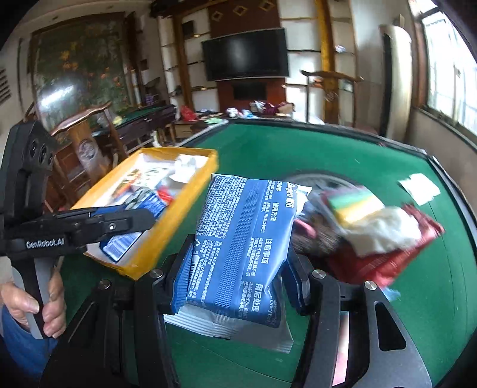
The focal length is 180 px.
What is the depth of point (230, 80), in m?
2.33
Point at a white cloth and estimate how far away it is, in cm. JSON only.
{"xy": [384, 233], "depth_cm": 13.4}
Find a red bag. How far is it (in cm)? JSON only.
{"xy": [387, 263], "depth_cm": 12.7}
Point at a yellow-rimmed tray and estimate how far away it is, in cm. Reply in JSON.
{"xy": [178, 215], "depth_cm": 28.7}
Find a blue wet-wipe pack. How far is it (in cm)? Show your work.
Location: (241, 250)
Edge pixels: (194, 240), (287, 255)
Size in pixels = sqrt((287 - 194)^2 + (255 - 240)^2) = 94 px
Physical size: about 5.1 cm
Distance = focal length * physical size / size in pixels = 180 * 5.1 / 94 = 9.8 cm
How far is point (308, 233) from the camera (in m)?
0.19
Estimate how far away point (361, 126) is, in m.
1.73
